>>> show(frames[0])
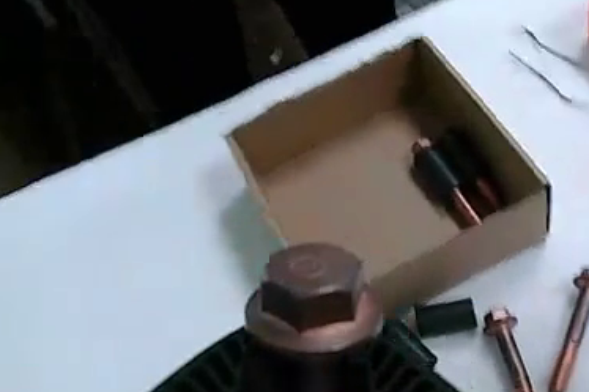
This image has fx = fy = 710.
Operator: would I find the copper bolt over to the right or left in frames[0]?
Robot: right
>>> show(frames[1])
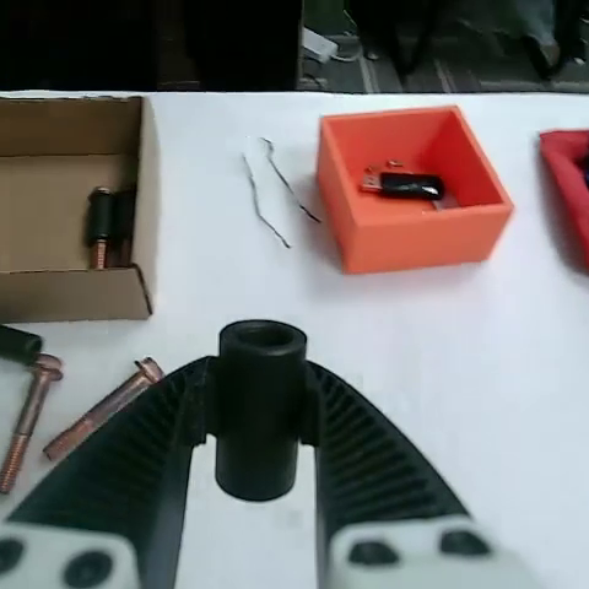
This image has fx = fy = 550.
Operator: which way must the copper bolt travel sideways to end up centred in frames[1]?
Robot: right
